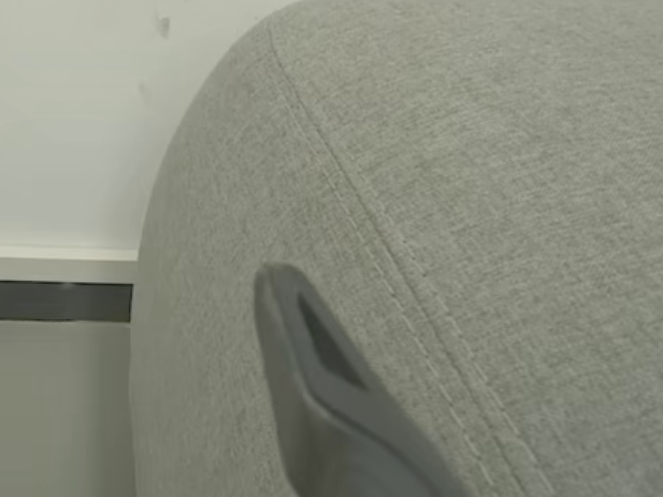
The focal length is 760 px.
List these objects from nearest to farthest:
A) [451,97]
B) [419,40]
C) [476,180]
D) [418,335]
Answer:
[418,335], [476,180], [451,97], [419,40]

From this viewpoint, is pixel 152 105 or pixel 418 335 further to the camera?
pixel 152 105

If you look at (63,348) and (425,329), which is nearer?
(425,329)

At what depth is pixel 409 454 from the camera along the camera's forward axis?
0.268 ft

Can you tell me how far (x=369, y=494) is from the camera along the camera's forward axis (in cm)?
7.8

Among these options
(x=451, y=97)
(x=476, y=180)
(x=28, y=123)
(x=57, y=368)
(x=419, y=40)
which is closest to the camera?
(x=476, y=180)

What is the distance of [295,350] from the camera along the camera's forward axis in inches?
3.77

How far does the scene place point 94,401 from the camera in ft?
1.685

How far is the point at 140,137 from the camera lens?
1.617ft

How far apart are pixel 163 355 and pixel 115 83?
0.245 metres

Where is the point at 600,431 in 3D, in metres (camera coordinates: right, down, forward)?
(0.046, 0.032, 0.145)

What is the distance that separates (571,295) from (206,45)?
35.5cm

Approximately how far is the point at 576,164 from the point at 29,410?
1.364 feet

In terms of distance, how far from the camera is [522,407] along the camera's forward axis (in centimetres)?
15.2

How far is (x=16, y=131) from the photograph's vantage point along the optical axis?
0.466 meters

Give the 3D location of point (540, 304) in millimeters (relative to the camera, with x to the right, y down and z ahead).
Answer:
(41, 12, 169)

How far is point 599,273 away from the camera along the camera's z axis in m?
0.173

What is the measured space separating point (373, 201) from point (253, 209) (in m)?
0.049

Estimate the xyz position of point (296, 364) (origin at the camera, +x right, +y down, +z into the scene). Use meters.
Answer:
(-0.004, 0.014, 0.094)

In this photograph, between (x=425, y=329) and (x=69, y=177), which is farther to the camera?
(x=69, y=177)

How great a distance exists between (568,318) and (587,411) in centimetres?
2.2

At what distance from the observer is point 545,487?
0.140 meters

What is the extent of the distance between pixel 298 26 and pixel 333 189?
0.106m
